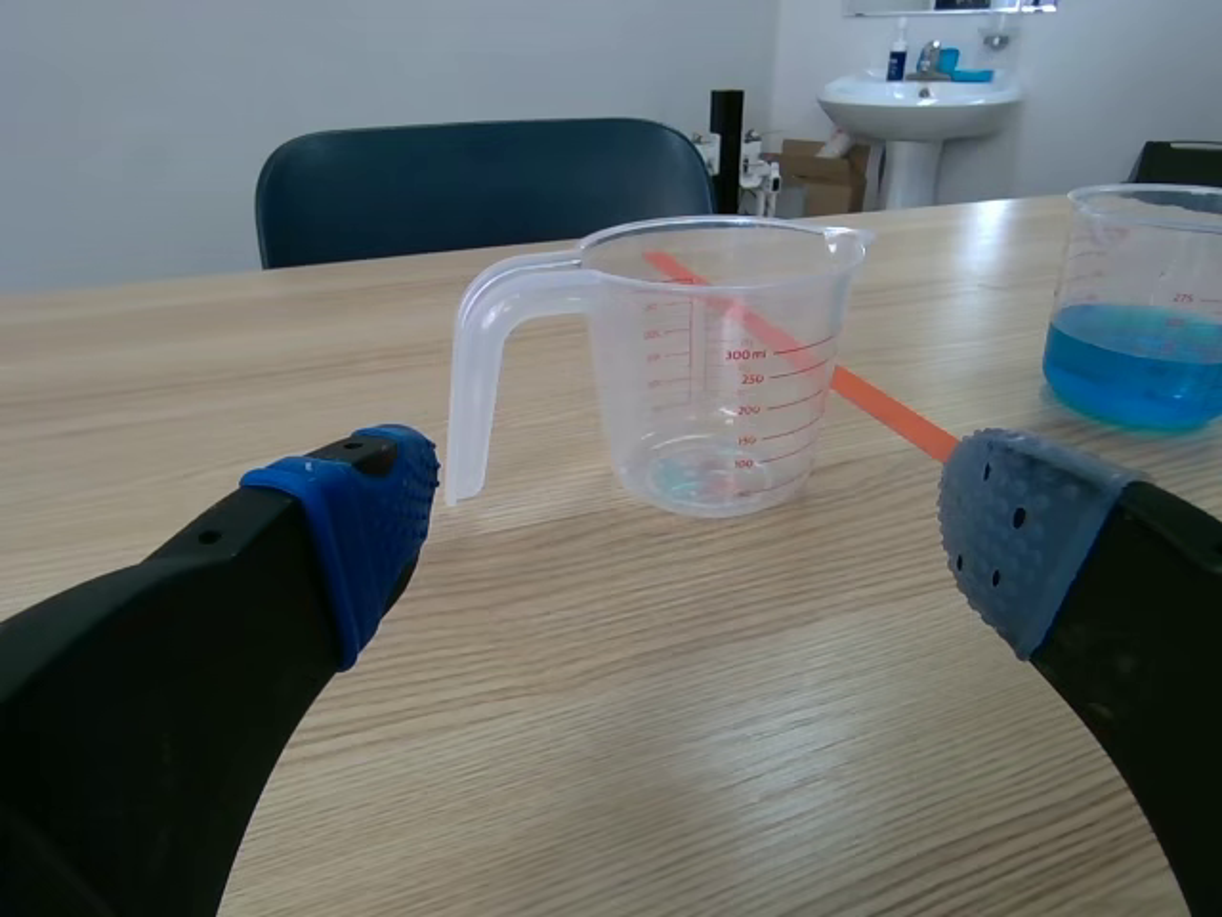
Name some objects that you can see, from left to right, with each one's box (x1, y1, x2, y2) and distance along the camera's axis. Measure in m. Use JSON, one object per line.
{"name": "dark blue chair", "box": [256, 118, 714, 267], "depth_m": 0.672}
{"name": "clear plastic measuring cup", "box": [445, 218, 867, 518], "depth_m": 0.217}
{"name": "orange strip", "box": [643, 252, 959, 464], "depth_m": 0.305}
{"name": "cardboard box", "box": [764, 139, 871, 218], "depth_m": 2.498}
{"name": "white pedestal sink", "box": [819, 73, 1022, 210], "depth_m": 2.156}
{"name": "blue soap bottle", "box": [886, 17, 909, 82], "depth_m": 2.349}
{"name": "metal faucet", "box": [905, 40, 951, 82], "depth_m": 2.338}
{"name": "clear plastic measuring cup", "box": [1044, 185, 1222, 430], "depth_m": 0.291}

